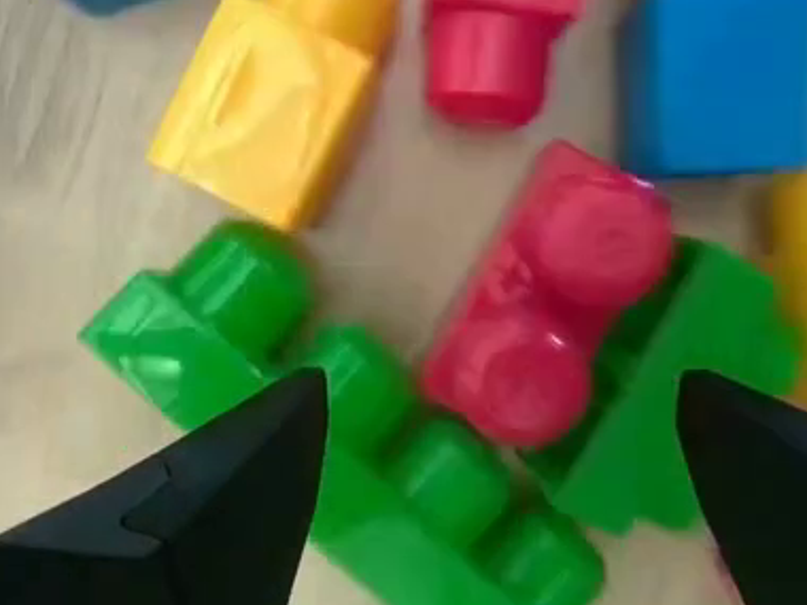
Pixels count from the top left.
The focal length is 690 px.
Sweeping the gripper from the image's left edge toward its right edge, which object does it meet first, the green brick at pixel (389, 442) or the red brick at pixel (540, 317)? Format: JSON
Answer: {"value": "the green brick"}
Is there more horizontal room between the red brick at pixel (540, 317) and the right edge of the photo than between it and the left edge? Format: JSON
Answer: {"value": "no"}
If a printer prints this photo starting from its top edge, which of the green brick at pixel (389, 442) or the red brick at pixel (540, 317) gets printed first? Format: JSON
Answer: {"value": "the red brick"}
